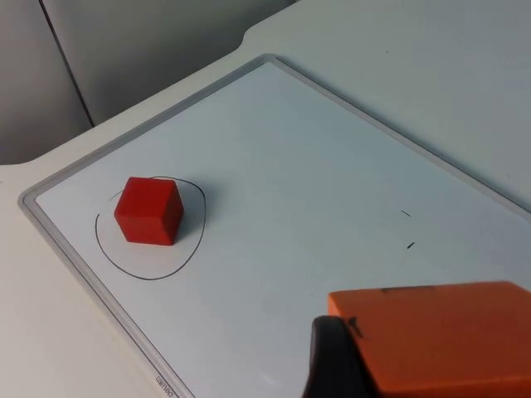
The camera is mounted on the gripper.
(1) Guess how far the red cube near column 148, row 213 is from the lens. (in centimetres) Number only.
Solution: 49.0
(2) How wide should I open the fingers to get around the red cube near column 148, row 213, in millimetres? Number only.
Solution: 70
